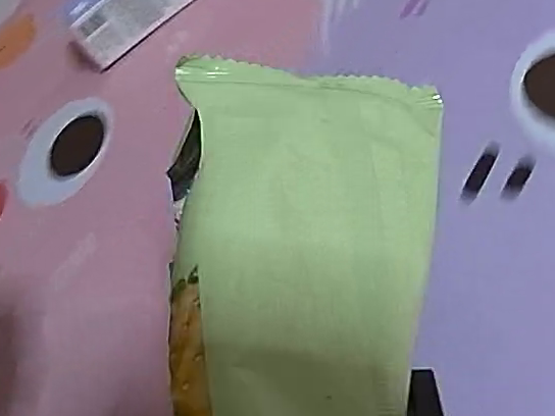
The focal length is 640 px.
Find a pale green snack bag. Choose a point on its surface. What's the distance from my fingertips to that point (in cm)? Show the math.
Where the fingertips would meet: at (367, 399), depth ≈ 12.9 cm
Pale green snack bag: at (307, 224), depth ≈ 9.4 cm
Forward = object depth - fingertip depth = 9.4 - 12.9 = -3.5 cm
Right of the fingertips ≈ -0.9 cm
Down from the fingertips ≈ -3.7 cm
Straight-line distance = sqrt(forward^2 + right^2 + down^2) = sqrt((-3.5)^2 + (-0.9)^2 + (-3.7)^2) = 5.2 cm
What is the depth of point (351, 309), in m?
0.093
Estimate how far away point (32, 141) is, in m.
0.377
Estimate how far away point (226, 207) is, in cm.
9.3
